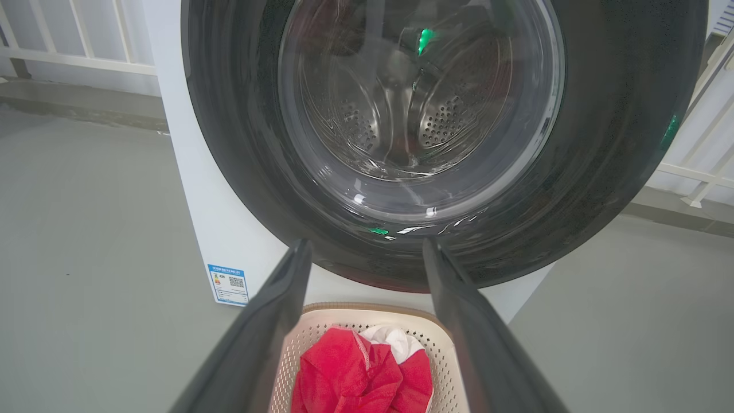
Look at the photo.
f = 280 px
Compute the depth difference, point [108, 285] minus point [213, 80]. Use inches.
11.5
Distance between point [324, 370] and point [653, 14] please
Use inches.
22.4
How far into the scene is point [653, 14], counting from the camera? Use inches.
8.9
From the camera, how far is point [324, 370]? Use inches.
17.1
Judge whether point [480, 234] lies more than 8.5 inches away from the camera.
Yes.
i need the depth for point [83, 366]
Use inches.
18.2
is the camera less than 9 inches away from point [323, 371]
No.
